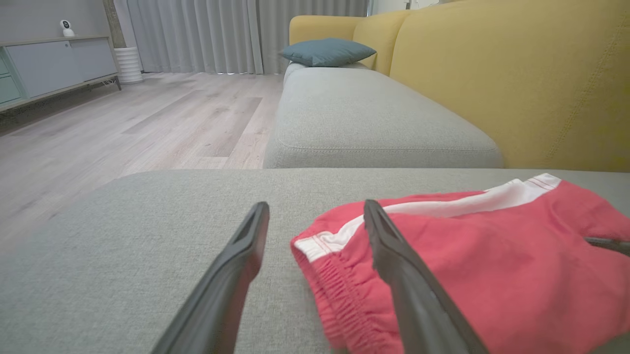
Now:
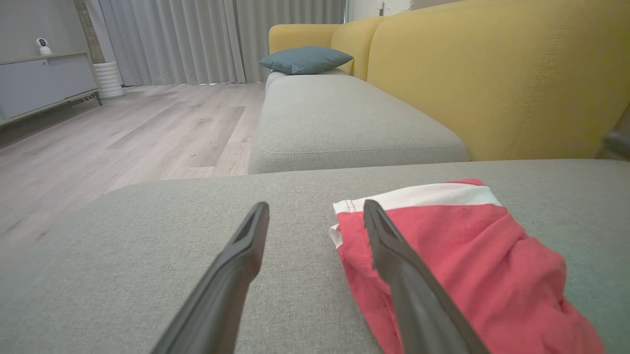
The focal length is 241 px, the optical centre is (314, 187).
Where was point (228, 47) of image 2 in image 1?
[248, 37]
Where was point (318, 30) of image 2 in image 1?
[340, 22]
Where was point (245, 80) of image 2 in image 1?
[263, 72]
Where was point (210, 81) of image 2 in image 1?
[228, 71]
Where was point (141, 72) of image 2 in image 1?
[161, 59]
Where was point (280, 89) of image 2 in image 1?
[299, 81]
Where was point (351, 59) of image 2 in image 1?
[374, 53]
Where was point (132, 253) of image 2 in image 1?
[133, 252]
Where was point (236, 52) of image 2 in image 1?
[255, 42]
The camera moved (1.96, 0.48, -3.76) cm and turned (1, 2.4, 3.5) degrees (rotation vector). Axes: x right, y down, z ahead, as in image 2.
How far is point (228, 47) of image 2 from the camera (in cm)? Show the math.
Same point in image 1: (248, 37)
Lens distortion: small
With the camera's turn undone = (248, 37) rotated by (-1, -2.4, -3.5) degrees = (229, 45)
Disparity in y = 45 - 47 = -2 px, too small to triangulate
Depth by eye ~ 315.4 cm
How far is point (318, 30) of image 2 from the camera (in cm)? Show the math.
Same point in image 1: (340, 22)
Lens distortion: small
With the camera's turn undone = (340, 22) rotated by (-1, -2.4, -3.5) degrees = (320, 28)
Disparity in x = 320 - 318 = 2 px, too small to triangulate
Depth by eye ~ 242.1 cm
